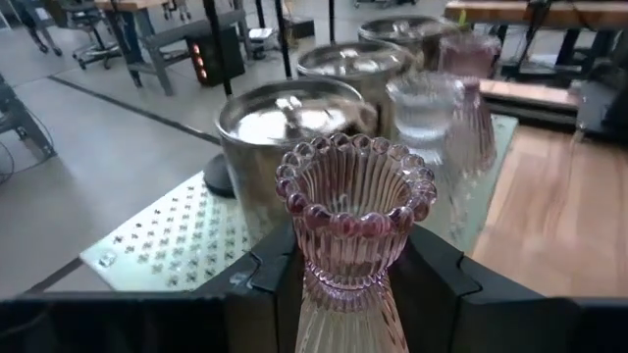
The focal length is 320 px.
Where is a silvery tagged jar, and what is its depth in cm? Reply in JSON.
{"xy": [288, 112], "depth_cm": 17.0}
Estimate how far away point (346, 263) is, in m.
0.080
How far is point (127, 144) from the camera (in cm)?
235.9
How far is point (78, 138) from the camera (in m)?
2.494
